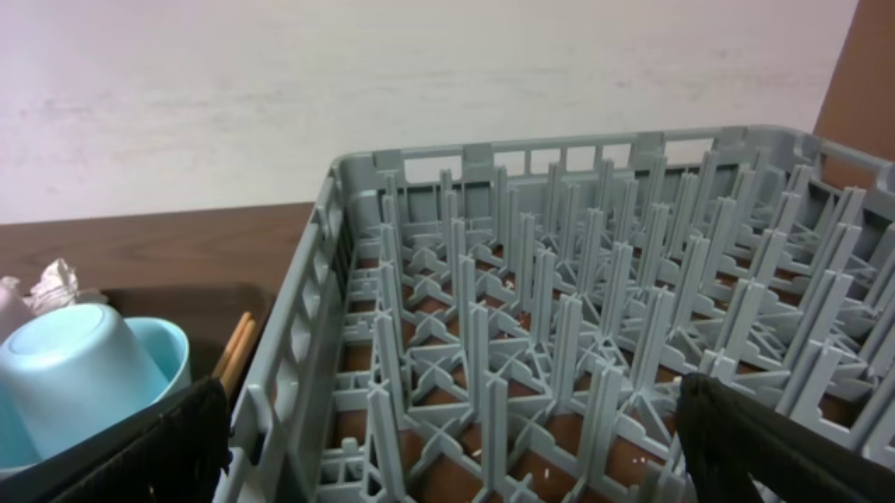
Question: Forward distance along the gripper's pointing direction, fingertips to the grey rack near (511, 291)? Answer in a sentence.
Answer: Along the tool axis, the grey rack near (511, 291) sits beyond the tool tip by 27.4 centimeters.

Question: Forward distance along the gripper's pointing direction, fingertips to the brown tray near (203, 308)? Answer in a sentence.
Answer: Along the tool axis, the brown tray near (203, 308) sits beyond the tool tip by 27.9 centimeters.

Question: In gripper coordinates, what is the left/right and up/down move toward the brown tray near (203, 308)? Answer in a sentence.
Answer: Aligning the claw with the brown tray near (203, 308) in the gripper frame takes 22.1 centimeters left and 14.8 centimeters down.

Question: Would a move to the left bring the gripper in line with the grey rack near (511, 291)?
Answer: No.

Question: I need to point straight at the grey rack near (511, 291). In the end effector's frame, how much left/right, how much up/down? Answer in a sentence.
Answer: To line the gripper up with the grey rack near (511, 291) in its own frame, it should move 5.7 centimeters right and 12.6 centimeters down.

